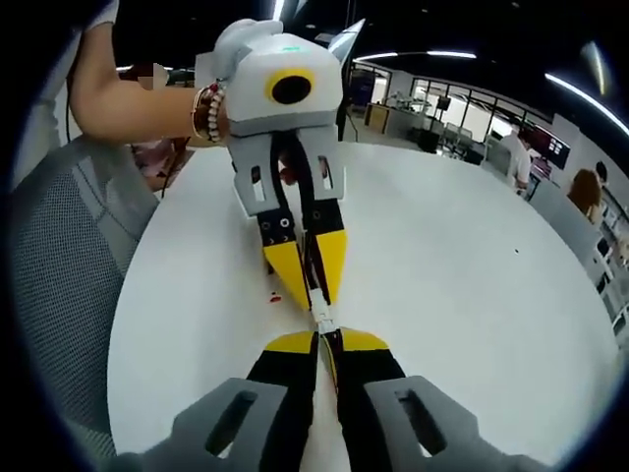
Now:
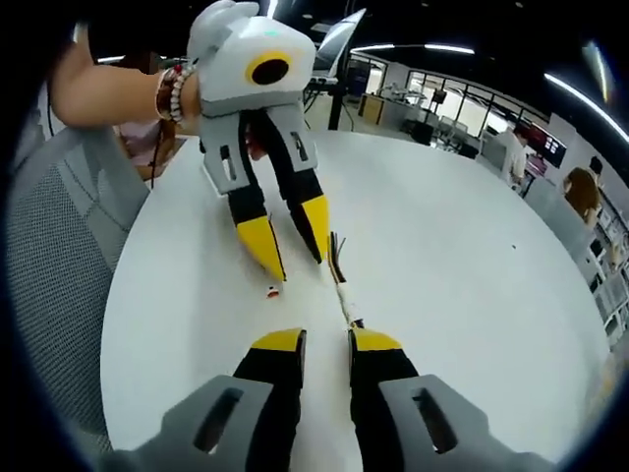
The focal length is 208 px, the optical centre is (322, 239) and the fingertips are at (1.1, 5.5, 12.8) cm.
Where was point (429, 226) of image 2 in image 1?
[432, 234]
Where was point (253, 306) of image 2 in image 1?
[258, 309]
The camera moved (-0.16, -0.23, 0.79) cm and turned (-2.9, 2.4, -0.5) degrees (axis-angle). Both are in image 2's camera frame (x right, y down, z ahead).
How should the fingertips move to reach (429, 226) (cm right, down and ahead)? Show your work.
Same point in image 1: (432, 234)
Lens distortion: small
Without the rotation = (432, 234) rotated by (2.9, -2.4, 0.5) degrees = (421, 225)
Disparity in x = 421 - 429 = -8 px, too small to triangulate
Depth ≈ 26.2 cm
Right of the camera ≈ 14.9 cm
Down from the camera ≈ -1.8 cm
From the fingertips = (right, down, depth) - fingertips = (14.9, -1.8, 26.2) - (1.1, 5.5, 12.8) = (13.8, -7.3, 13.4) cm
Between the fingers? no
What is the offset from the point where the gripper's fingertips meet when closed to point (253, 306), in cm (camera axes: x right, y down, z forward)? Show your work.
Same point in image 1: (258, 309)
Lens distortion: small
Without the rotation = (258, 309) rotated by (2.9, -2.4, 0.5) degrees = (249, 298)
Disparity in y = 298 - 306 = -8 px, too small to triangulate
Depth ≈ 14.9 cm
Right of the camera ≈ -5.4 cm
Down from the camera ≈ 5.2 cm
From the fingertips = (right, down, depth) - fingertips = (-5.4, 5.2, 14.9) - (1.1, 5.5, 12.8) = (-6.5, -0.3, 2.1) cm
Between the fingers? no
